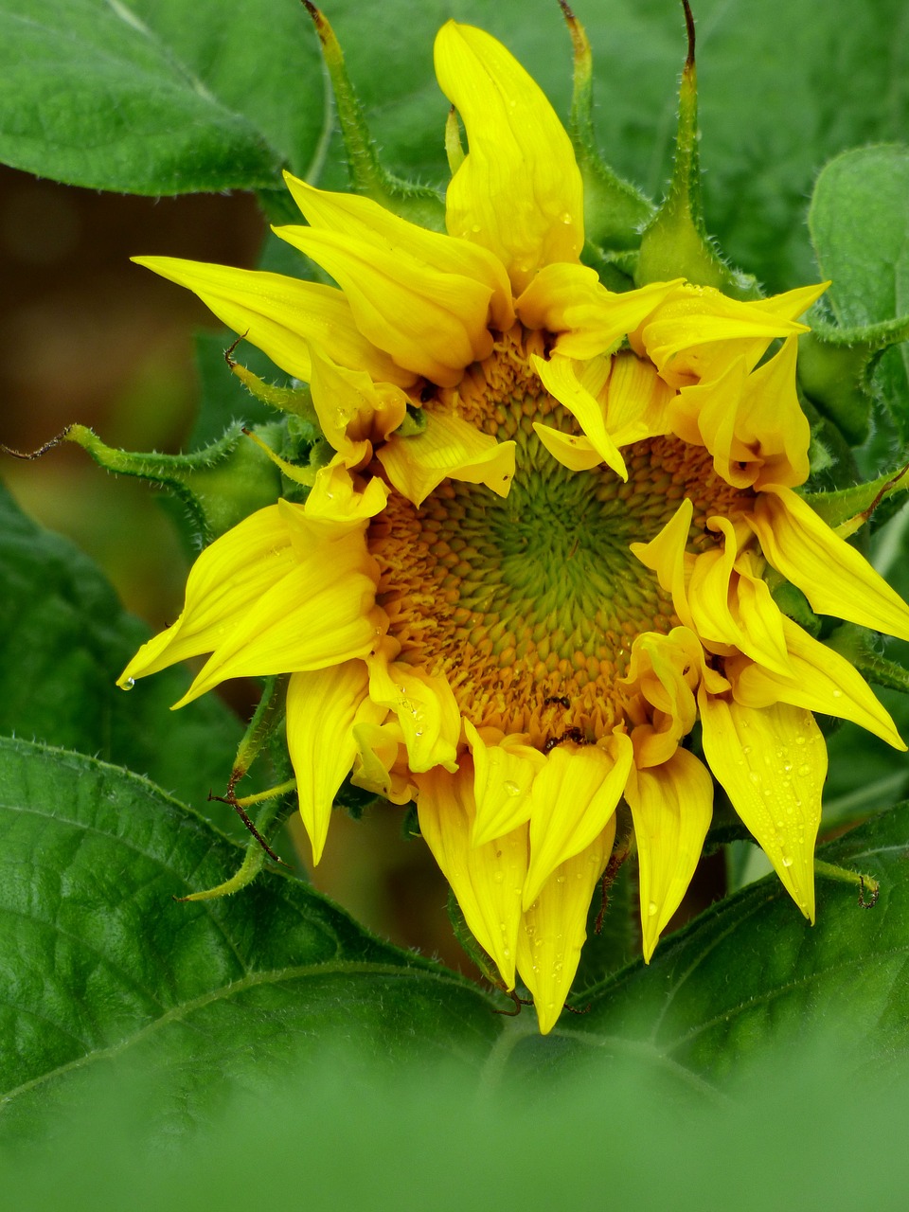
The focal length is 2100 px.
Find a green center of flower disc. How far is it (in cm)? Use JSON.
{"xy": [536, 568], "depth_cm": 36.5}
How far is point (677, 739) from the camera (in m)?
0.34
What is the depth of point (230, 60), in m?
0.45
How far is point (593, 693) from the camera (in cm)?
35.5
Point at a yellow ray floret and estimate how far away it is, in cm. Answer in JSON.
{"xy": [282, 315], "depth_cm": 34.2}
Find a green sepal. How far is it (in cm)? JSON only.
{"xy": [200, 475], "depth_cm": 35.0}
